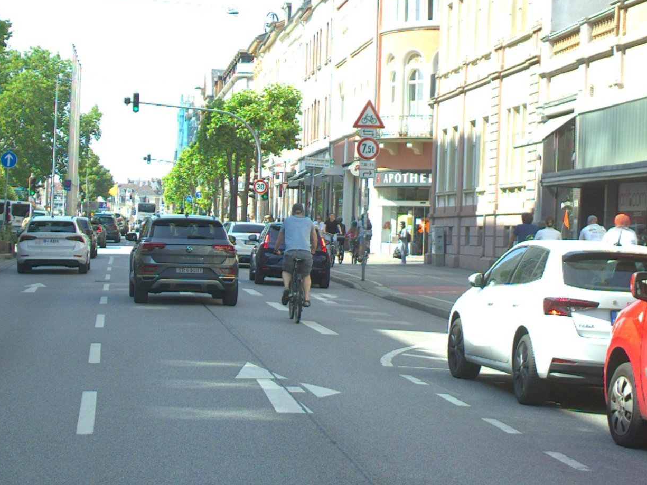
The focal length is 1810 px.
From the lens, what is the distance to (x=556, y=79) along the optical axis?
159 ft

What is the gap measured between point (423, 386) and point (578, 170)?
81.8 ft

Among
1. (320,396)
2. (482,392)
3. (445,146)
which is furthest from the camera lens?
(445,146)

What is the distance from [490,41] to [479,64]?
1.55 meters

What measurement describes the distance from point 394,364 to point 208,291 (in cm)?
1094

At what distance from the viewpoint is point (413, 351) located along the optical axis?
21774 millimetres

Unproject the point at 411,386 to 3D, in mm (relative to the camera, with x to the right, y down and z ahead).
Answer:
(817, 1334, 16925)

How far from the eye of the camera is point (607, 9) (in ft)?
157

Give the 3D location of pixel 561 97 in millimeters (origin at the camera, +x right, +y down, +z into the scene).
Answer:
(6233, -3777, 47599)

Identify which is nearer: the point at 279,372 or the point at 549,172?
the point at 279,372

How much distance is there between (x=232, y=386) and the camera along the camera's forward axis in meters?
16.1

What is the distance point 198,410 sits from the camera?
46.3 feet

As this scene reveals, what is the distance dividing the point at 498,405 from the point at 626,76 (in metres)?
27.0

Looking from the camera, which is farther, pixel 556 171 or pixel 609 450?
pixel 556 171

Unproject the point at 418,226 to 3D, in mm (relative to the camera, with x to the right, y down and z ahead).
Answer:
(3544, -598, 68086)

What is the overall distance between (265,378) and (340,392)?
1.31 m

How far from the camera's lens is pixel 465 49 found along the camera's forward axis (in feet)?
208

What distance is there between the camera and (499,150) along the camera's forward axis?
5638 cm

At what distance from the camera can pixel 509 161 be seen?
53756 mm

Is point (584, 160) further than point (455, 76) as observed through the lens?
No

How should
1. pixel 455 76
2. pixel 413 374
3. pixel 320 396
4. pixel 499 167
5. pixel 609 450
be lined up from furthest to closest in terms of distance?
1. pixel 455 76
2. pixel 499 167
3. pixel 413 374
4. pixel 320 396
5. pixel 609 450

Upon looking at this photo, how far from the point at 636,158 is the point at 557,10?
10183 millimetres

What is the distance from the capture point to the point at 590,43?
148 ft
